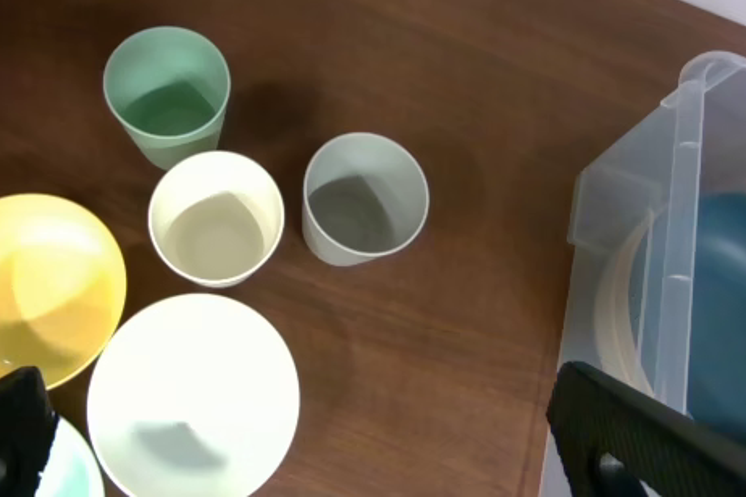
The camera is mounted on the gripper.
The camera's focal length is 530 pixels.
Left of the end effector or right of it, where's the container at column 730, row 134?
Right.
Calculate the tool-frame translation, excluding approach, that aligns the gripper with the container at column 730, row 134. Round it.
Right: 0.29 m; down: 0.04 m.
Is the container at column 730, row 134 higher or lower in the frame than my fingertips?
Higher.
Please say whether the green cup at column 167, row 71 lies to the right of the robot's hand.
Nope.
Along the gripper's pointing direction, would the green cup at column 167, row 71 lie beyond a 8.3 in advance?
Yep.
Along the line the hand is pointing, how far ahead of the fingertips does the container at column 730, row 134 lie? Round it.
About 0.27 m.
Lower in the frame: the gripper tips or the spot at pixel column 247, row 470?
The spot at pixel column 247, row 470.
